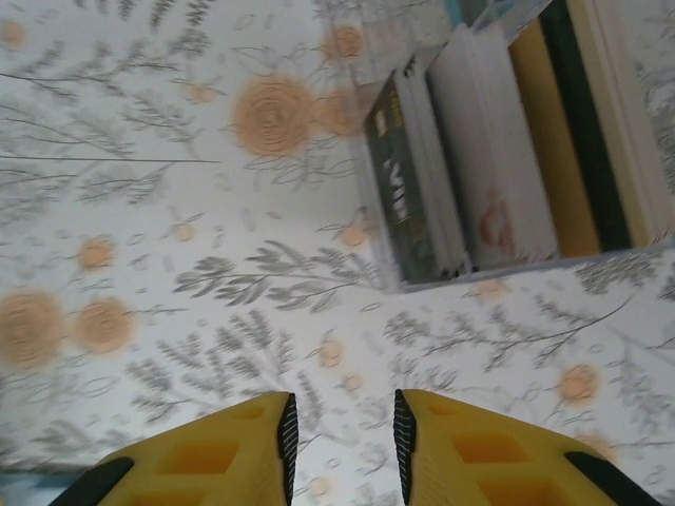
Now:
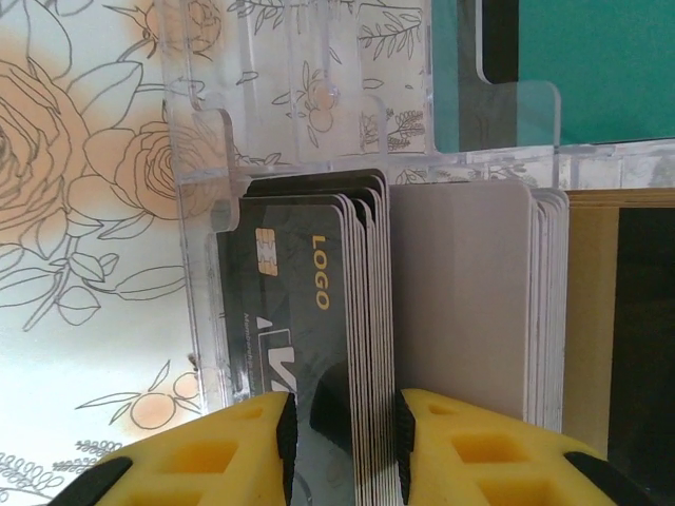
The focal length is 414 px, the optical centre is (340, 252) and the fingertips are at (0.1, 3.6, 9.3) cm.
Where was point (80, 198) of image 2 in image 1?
[310, 132]
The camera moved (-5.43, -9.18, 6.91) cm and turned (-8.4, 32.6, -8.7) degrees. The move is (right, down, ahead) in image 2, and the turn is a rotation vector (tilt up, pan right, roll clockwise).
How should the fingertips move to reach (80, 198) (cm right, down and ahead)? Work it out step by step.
Same point in image 1: (310, 132)
Lens distortion: small
Corrected for the turn = (310, 132) rotated by (8.4, -32.6, 8.7) degrees = (53, -3)
Shift in y = -3 − 198 = -201 px
Pixels from centre = -3 − 252 = -255 px
Depth = (focal length × move down − pixels from centre × move ahead) / shift = (414 × (-9.18) − (-255) × 6.91) / (-201) = (-3800.52 − (-1762.05)) / (-201) = -2038.47 / (-201) = 10.1 cm
Right of the camera = (x − centre x) × depth / focal length = (80 − 340) × 10.1 / 414 = -6.3 cm
Down from the camera = (y − centre y) × depth / focal length = (198 − 252) × 10.1 / 414 = -1.3 cm
Offset = (right, down, depth) − fingertips = (-6.3, -1.3, 10.1) − (0.1, 3.6, 9.3) = (-6.4, -4.9, 0.8) cm
Between the fingers? no
